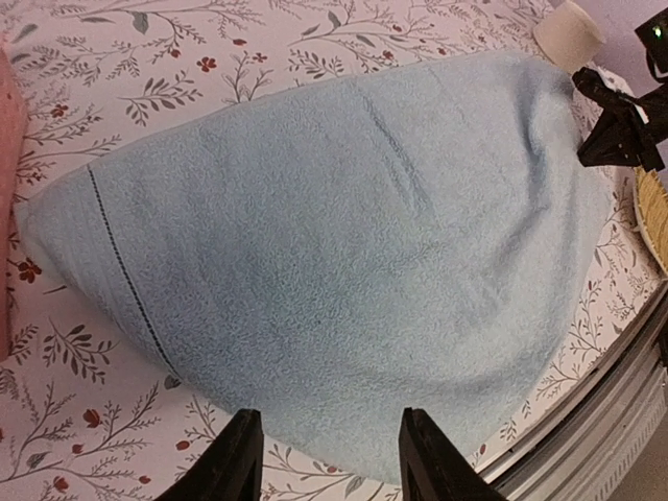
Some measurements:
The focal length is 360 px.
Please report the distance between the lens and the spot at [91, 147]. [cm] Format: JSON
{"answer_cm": 21.0}
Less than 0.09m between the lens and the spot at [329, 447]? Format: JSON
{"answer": false}
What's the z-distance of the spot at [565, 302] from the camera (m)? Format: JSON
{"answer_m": 0.292}
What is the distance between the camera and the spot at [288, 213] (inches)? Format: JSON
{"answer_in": 9.4}
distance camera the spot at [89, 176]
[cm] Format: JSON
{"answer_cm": 20.5}
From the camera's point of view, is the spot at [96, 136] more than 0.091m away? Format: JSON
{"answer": true}
